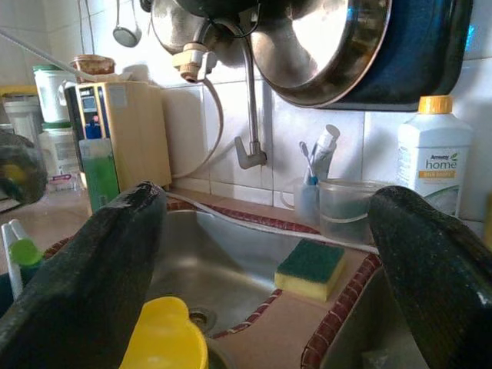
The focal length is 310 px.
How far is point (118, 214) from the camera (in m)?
0.070
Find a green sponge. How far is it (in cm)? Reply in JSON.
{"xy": [310, 272], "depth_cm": 37.6}
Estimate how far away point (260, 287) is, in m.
0.622
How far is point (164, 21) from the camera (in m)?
0.586
